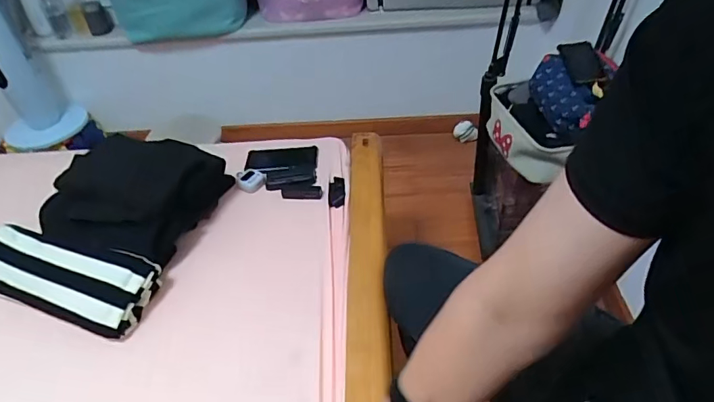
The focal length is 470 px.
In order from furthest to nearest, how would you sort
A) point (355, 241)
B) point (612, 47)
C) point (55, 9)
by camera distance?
point (55, 9), point (612, 47), point (355, 241)

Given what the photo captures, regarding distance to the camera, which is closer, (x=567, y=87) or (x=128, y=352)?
(x=128, y=352)

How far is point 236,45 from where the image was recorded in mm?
1737

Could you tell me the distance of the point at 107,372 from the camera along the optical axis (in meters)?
0.727

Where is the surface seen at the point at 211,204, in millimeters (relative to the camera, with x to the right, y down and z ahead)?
(-302, 6, 967)

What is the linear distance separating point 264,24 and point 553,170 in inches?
45.11

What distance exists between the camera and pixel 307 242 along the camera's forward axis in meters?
0.960

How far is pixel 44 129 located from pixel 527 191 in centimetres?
178.6

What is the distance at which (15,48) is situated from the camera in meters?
1.577

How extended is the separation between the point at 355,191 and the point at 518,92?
1.854ft

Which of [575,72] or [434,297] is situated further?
[575,72]

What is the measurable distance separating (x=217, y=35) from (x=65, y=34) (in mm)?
546

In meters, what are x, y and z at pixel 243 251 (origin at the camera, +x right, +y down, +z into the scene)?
(-0.228, 0.101, 0.938)

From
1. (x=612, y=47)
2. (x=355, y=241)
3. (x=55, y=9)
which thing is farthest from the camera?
(x=55, y=9)

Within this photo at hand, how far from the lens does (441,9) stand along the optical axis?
167.6cm

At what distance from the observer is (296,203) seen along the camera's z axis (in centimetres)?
99.7

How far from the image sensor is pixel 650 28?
0.974 ft

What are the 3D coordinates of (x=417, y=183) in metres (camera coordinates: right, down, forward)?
(0.230, -0.066, 1.788)

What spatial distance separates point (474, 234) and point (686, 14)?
1.288m

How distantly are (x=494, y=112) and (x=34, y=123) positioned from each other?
1.686m

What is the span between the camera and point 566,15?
1.592 metres

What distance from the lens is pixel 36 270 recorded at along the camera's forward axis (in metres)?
0.799

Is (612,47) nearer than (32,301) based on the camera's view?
No
